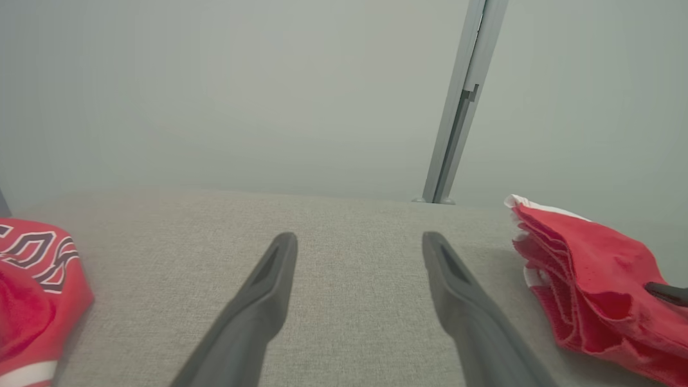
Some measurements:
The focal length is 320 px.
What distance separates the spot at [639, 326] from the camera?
around 6.3 in
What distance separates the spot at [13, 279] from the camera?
around 7.7 in
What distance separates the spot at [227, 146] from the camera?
around 26.7 in
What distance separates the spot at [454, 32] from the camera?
around 23.6 in
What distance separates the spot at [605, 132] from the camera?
around 27.2 in
